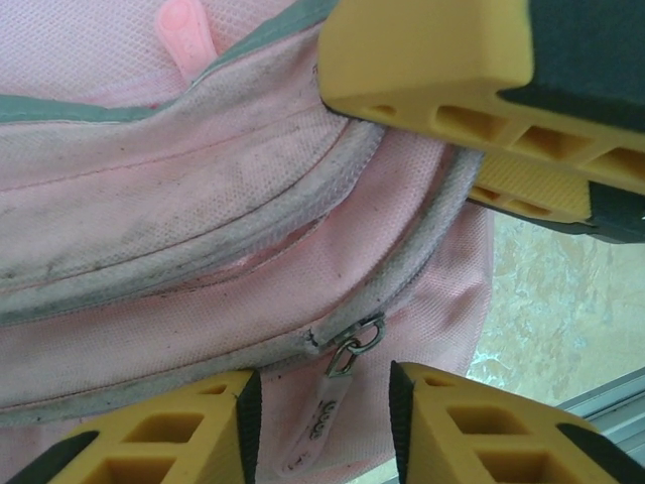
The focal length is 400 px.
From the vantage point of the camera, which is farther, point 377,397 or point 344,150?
point 377,397

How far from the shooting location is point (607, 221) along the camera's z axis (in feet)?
0.27

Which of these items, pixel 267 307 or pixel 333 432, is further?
pixel 333 432

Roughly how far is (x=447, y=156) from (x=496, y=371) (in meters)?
0.22

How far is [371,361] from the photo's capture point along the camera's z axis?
102 mm

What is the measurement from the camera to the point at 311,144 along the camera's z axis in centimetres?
6.8

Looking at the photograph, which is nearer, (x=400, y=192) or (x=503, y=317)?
(x=400, y=192)

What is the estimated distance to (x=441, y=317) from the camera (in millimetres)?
108

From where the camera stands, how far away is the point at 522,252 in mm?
267

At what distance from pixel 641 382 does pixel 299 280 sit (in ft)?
1.06

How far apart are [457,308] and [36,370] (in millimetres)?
105

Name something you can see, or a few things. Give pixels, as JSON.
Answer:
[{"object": "metal slider ring", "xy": [353, 342]}]

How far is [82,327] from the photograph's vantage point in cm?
8.9

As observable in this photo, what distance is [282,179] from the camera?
69 millimetres

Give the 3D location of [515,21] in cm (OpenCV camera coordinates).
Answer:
(1.8, -2.0, 3.6)

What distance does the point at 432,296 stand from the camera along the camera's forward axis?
0.11 meters

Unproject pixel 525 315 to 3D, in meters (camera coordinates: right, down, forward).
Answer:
(0.138, 0.049, 0.262)
